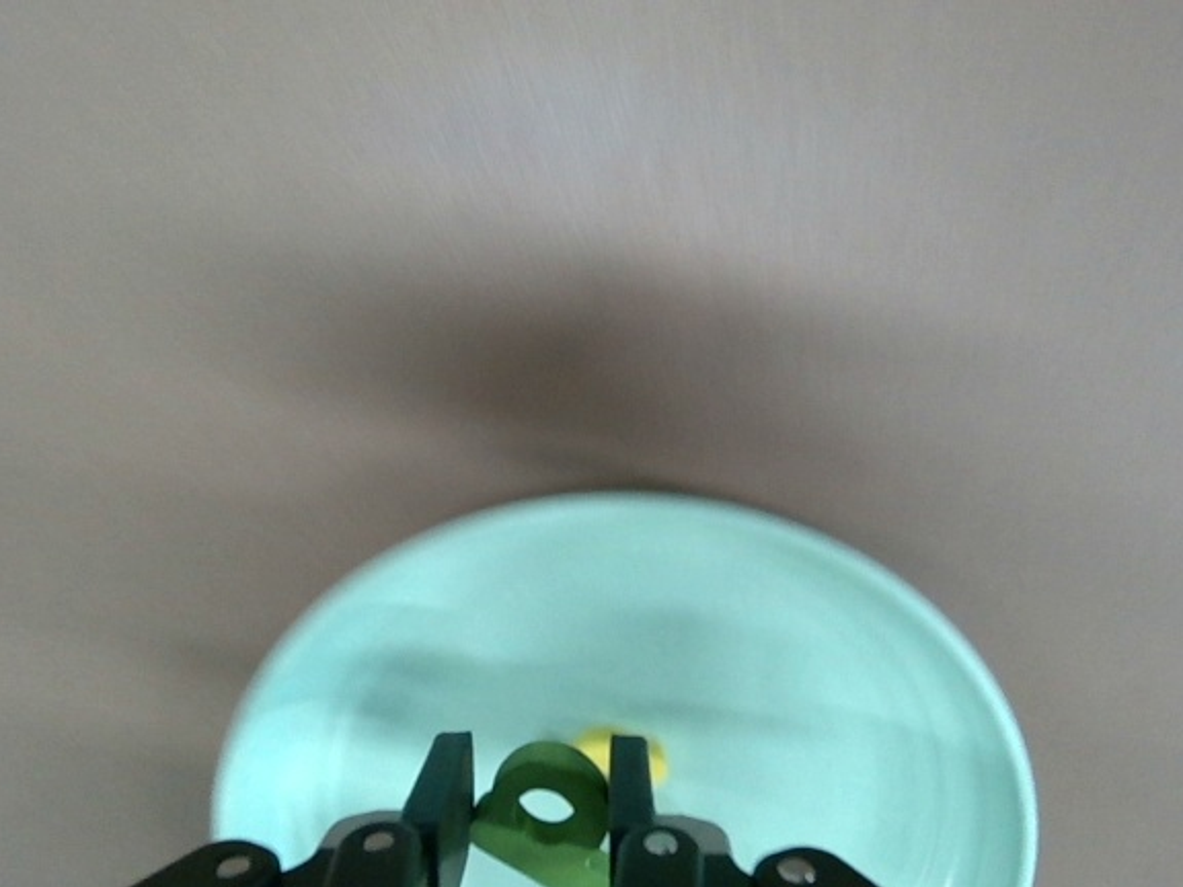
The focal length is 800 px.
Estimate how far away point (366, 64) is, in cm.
16.6
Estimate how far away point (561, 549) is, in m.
0.18
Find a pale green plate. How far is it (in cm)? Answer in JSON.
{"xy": [822, 713], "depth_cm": 20.2}
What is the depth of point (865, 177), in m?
0.17
